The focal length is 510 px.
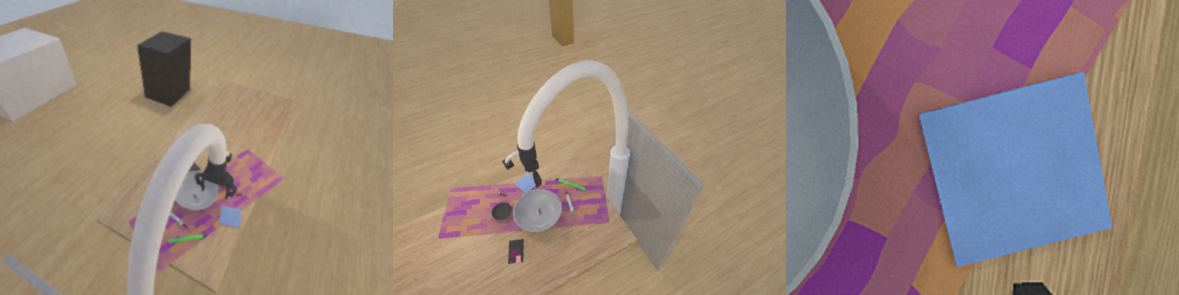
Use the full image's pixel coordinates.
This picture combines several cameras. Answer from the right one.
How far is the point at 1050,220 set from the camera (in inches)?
10.09

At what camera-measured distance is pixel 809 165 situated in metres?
0.211

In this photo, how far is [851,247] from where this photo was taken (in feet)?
0.793

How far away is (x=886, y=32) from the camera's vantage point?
0.737 ft

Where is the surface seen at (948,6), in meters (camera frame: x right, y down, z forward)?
(-0.016, -0.063, 0.228)

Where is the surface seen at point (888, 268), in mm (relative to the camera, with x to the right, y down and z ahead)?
(-46, 60, 248)

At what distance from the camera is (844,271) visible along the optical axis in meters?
0.243

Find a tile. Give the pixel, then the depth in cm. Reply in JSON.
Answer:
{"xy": [1018, 169], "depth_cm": 24.7}

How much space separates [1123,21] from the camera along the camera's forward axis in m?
0.248

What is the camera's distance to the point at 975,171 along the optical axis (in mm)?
243

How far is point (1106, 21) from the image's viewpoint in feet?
0.804
